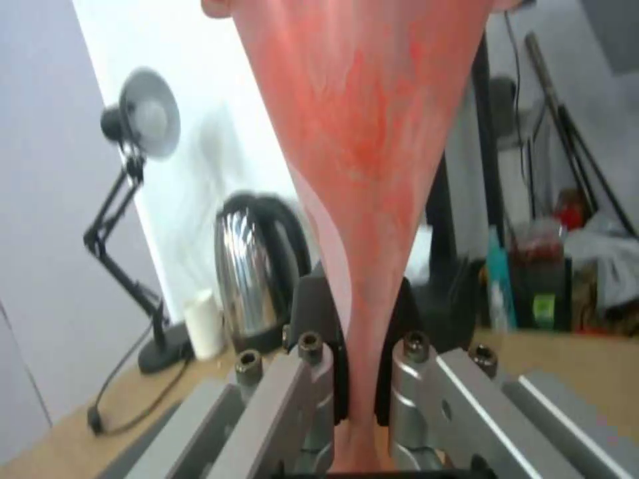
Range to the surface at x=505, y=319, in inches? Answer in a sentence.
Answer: Relative to the camera, the surface at x=505, y=319 sits at a depth of 28.1 inches.
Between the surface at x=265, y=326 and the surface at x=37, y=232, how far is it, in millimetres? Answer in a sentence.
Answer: The direct distance between the surface at x=37, y=232 and the surface at x=265, y=326 works out to 801 millimetres.
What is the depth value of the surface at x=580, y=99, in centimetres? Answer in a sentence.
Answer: The surface at x=580, y=99 lies at roughly 225.0 centimetres from the camera.
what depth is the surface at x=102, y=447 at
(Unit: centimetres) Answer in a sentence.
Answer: The surface at x=102, y=447 lies at roughly 54.8 centimetres from the camera.
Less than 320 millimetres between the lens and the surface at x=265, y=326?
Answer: nope
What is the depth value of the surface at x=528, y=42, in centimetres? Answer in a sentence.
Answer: The camera sees the surface at x=528, y=42 at a depth of 222.0 centimetres.
